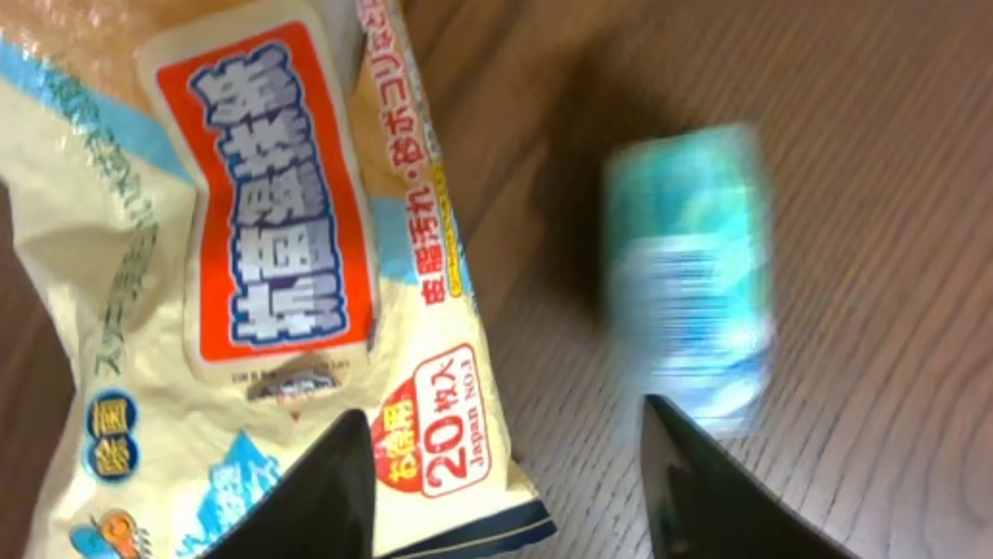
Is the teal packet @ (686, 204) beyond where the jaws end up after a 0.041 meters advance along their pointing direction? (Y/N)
Y.
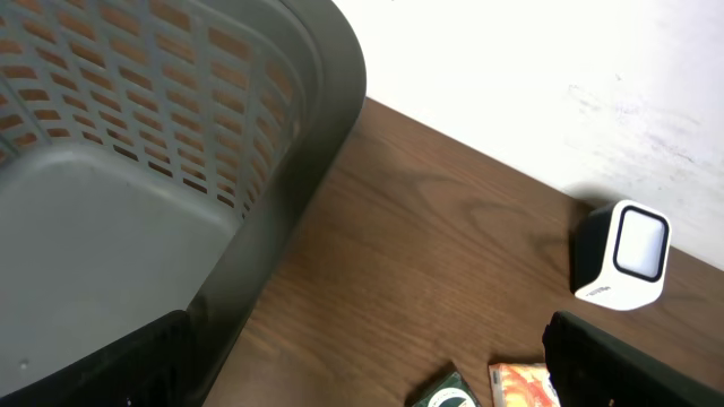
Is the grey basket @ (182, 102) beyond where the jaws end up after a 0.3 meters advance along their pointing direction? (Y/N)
N.
